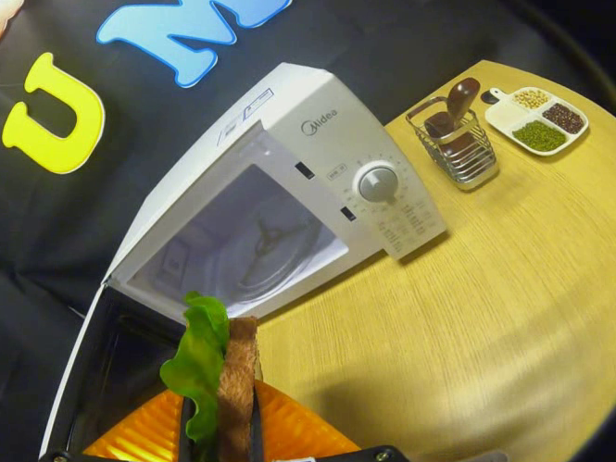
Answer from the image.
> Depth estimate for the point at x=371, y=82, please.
0.548 m
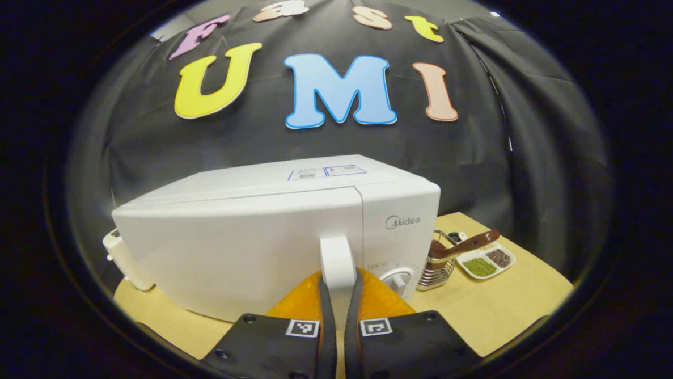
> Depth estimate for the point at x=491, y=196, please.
0.612 m
